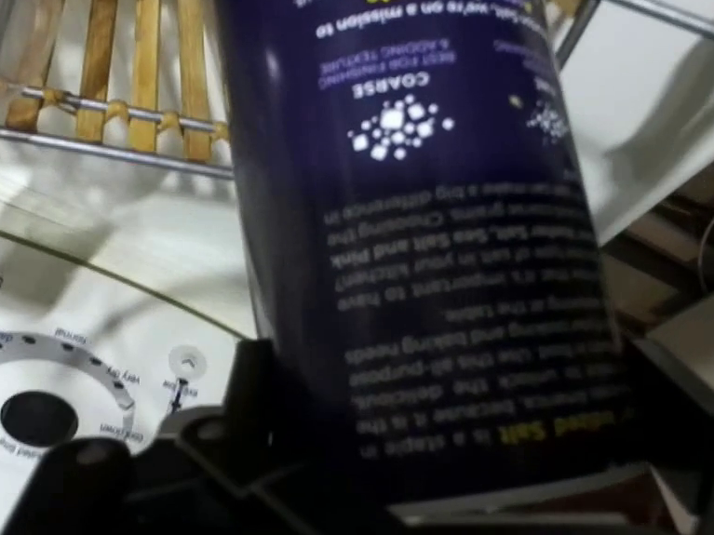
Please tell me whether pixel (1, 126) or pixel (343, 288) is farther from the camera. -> pixel (1, 126)
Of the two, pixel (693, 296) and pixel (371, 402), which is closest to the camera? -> pixel (371, 402)
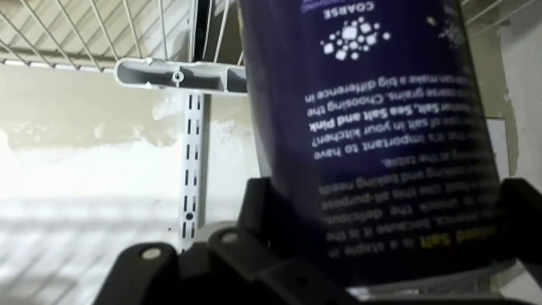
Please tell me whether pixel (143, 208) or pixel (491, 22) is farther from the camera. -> pixel (491, 22)
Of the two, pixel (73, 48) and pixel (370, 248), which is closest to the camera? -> pixel (370, 248)
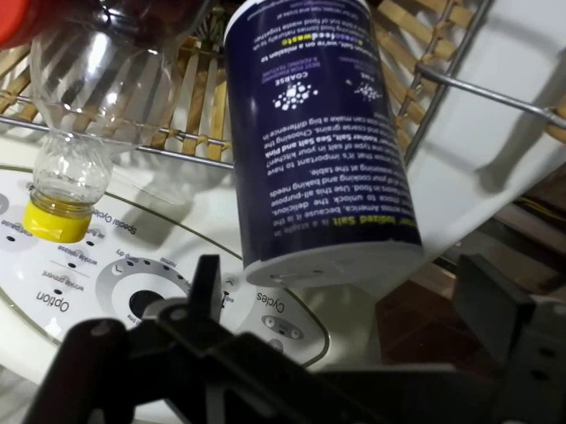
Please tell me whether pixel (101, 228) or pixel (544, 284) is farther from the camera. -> pixel (544, 284)
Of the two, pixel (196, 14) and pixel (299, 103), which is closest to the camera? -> pixel (299, 103)
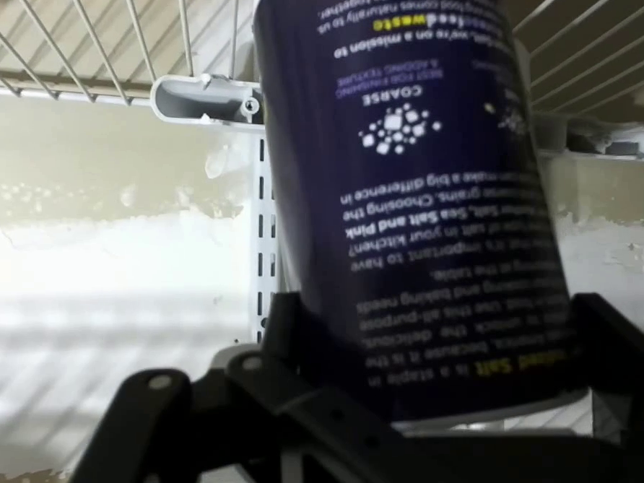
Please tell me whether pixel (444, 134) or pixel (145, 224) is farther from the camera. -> pixel (145, 224)
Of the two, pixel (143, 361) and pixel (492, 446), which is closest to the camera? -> pixel (492, 446)
